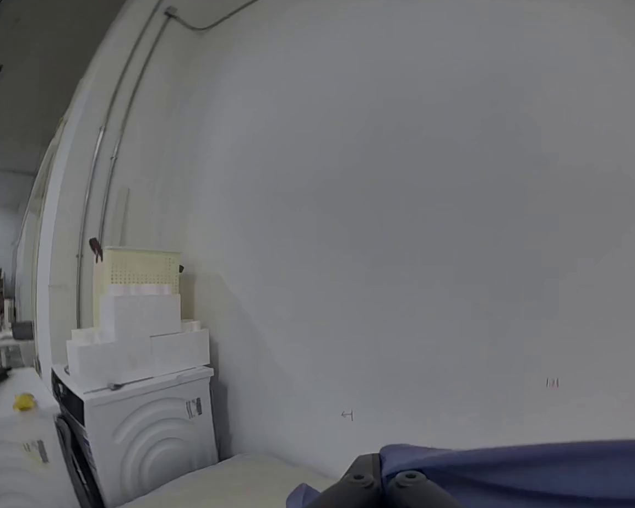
[request] What's the distance to the spot at x=334, y=378 from the camera position in metres? Reply in plain English.
[reply] From the viewpoint of this photo, the spot at x=334, y=378 is 1.006 metres away.
[request] Range to the spot at x=277, y=134 in metres? Reply in plain English.
[reply] The spot at x=277, y=134 appears at a camera distance of 1.333 metres.
[request] Along the viewing direction, how far away is the spot at x=566, y=122 in metres? Reply in plain English.
[reply] Looking through the camera, the spot at x=566, y=122 is about 0.694 metres away.
[request] Ranking the spot at x=503, y=183 and the spot at x=315, y=455 by distance from the camera, which comes out farther? Reply in plain English.
[reply] Of the pair the spot at x=503, y=183 and the spot at x=315, y=455, the one farther out is the spot at x=315, y=455.
[request] How much distance separates the camera from the spot at x=300, y=360 in metres? Reply in plain English.
[reply] The camera sees the spot at x=300, y=360 at a depth of 1.094 metres.
[request] please estimate depth for the spot at x=428, y=434
(Unit: metres) Reply in plain English.
[reply] Along the camera's viewing axis, the spot at x=428, y=434 is 0.790 metres out.
[request] If you stretched a string from the spot at x=566, y=122 straight to the spot at x=300, y=360, how long would it be in metres? Reply in plain English.
[reply] The vector from the spot at x=566, y=122 to the spot at x=300, y=360 has a length of 1.206 metres.
[request] How far is the spot at x=503, y=183 away from the spot at x=315, y=455 in metres? Reply in plain English.
[reply] The vector from the spot at x=503, y=183 to the spot at x=315, y=455 has a length of 1.142 metres.
